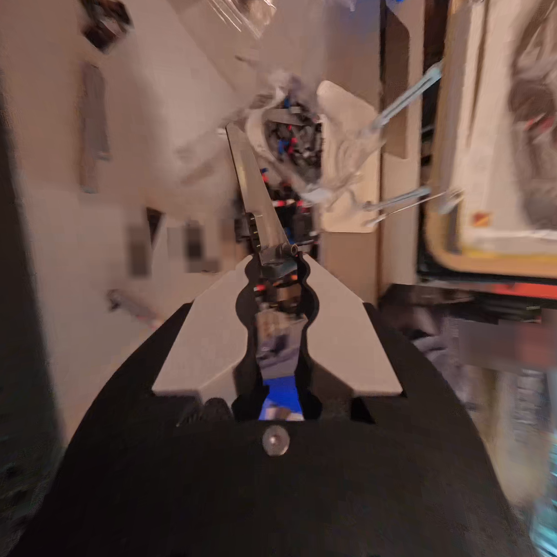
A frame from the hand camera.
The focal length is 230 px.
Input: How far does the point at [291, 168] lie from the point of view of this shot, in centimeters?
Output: 31.9
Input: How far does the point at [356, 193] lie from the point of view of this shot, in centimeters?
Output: 41.9
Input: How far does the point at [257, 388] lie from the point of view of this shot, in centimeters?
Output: 29.6
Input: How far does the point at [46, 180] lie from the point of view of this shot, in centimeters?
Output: 18.5
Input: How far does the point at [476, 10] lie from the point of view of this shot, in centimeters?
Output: 23.0
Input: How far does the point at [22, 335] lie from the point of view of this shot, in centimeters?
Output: 17.1
